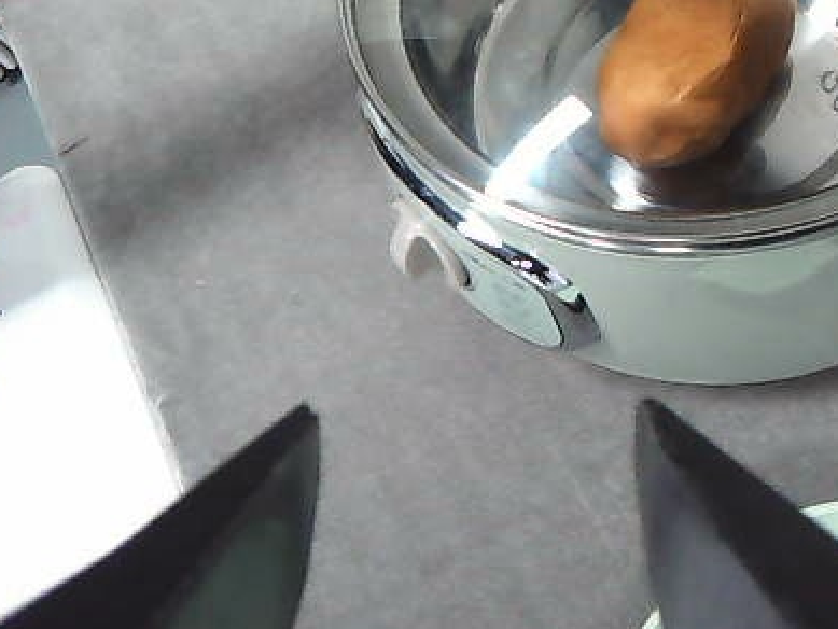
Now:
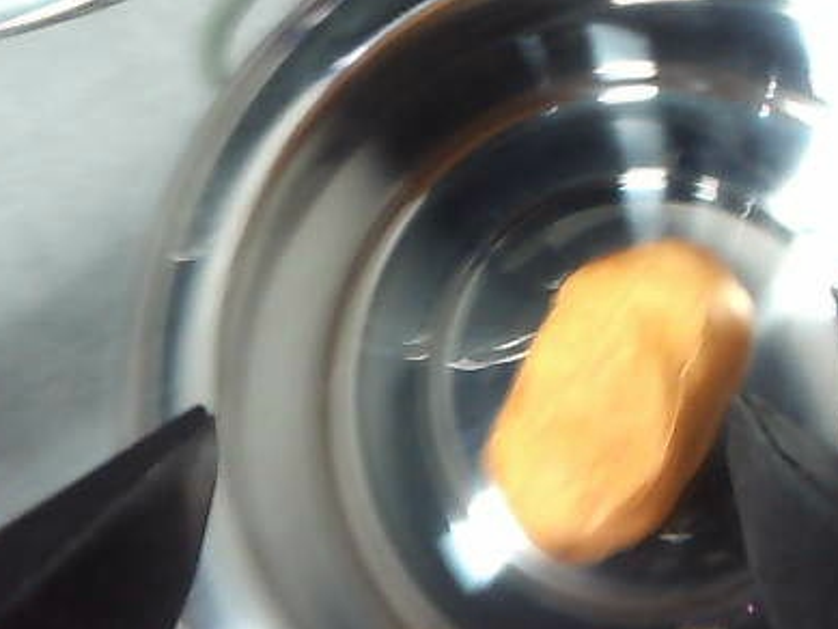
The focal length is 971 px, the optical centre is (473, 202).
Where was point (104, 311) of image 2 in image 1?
[266, 86]
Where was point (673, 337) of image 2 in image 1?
out of view
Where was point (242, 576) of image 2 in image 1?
[431, 103]
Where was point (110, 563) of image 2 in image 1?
on the gripper
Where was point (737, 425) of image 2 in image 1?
on the gripper
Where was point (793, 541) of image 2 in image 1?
on the gripper
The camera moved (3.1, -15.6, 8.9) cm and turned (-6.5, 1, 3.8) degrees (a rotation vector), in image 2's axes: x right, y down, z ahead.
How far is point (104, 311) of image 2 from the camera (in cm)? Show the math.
Same point in image 1: (266, 86)
Lens distortion: small
Corrected for the turn = (266, 86) rotated by (6.5, -1, -3.8) degrees = (233, -13)
Disparity in y = -13 - 311 = -324 px
Pixels from centre = -13 - 202 = -215 px
Depth = (focal length × move down - pixels from centre × move ahead) / disparity = (971 × (-15.6) - (-215) × 8.9) / (-324) = (-15147.6 - (-1913.5)) / (-324) = -13234.1 / (-324) = 40.8 cm
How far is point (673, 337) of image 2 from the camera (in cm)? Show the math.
Same point in image 1: out of view, so can't triangulate
Estimated depth ≈ 24.5 cm
